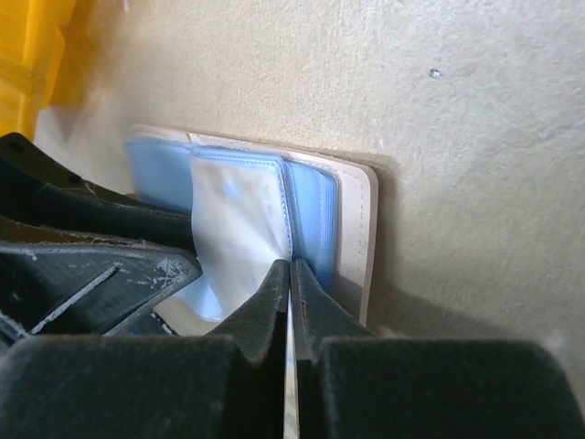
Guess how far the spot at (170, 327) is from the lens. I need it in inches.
Around 12.6 inches.

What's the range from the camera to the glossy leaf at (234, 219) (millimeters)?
167 millimeters or so.

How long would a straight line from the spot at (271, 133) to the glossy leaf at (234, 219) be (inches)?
1.7 inches

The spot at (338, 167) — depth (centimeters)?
Around 12.2 centimeters.

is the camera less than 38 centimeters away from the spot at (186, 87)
Yes

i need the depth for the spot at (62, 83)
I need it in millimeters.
281 millimeters, roughly.

